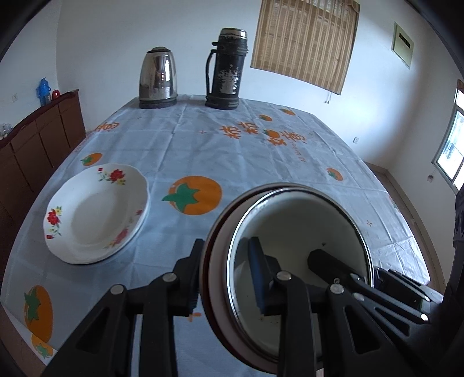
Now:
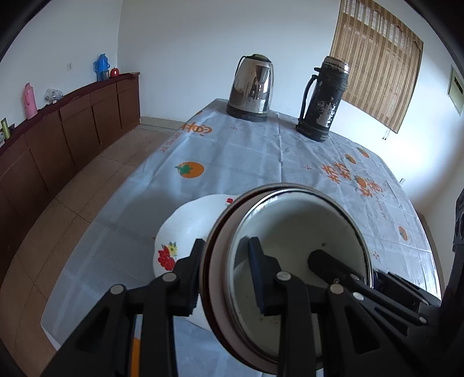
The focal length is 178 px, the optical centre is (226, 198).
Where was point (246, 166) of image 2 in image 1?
[136, 145]
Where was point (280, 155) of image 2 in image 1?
[174, 128]
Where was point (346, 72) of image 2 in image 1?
[243, 38]
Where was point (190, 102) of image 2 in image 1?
hidden
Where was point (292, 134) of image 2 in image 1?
[198, 109]
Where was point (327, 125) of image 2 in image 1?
[232, 91]
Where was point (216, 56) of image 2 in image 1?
hidden
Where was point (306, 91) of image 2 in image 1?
[207, 66]
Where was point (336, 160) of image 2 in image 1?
[243, 120]
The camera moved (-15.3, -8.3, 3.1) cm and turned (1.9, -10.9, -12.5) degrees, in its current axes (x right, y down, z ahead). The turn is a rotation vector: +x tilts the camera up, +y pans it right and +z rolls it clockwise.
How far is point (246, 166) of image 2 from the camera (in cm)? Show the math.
In image 1: (136, 145)
Lens distortion: too large to triangulate
Depth ≈ 37.9 cm
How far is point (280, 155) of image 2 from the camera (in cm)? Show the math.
In image 1: (174, 128)
Lens distortion: too large to triangulate
Depth ≈ 44.2 cm
